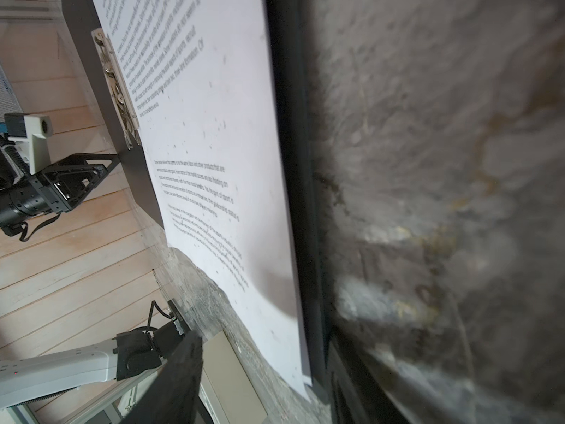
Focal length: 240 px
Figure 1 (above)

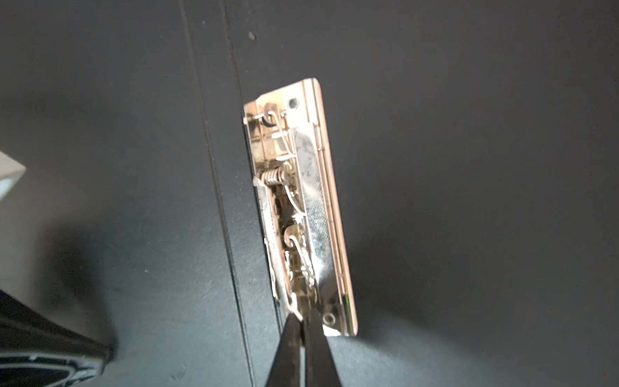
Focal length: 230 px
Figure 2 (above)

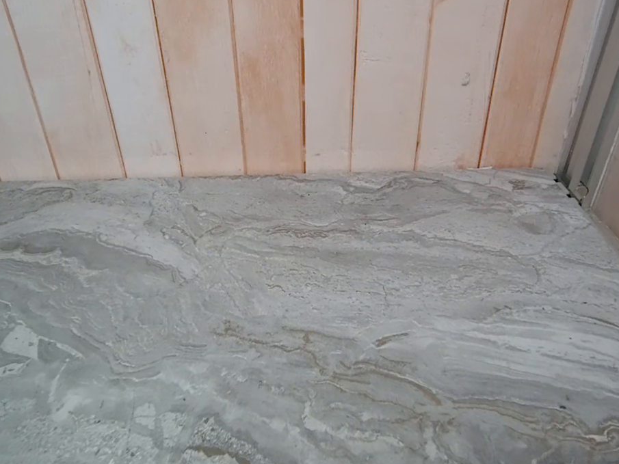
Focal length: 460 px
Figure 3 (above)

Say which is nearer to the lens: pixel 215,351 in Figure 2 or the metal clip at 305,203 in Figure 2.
The metal clip at 305,203 in Figure 2
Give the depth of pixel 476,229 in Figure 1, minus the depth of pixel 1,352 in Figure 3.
-0.233 m
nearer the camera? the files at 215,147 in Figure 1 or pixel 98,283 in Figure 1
The files at 215,147 in Figure 1
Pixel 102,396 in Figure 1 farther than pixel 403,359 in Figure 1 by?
0.639 m
